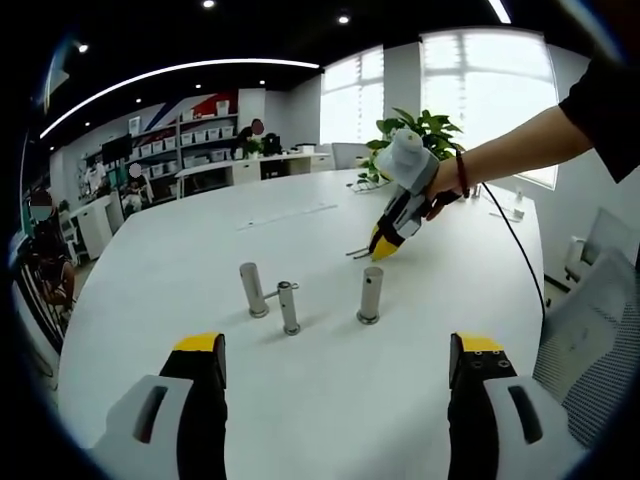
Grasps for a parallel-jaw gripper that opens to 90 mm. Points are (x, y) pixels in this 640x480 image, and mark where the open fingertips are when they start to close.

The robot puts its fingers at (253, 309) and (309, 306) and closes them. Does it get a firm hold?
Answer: Yes

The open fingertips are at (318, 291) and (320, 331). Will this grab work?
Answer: No

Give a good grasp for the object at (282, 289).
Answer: [[262, 321], [301, 299]]

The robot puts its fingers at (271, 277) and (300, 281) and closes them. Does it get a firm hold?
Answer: No

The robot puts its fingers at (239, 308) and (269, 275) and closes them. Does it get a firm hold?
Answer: Yes

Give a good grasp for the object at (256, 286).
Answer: [[236, 294], [270, 285]]

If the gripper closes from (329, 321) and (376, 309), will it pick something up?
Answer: No

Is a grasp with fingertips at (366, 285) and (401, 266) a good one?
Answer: No

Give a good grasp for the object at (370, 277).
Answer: [[351, 292], [389, 298]]

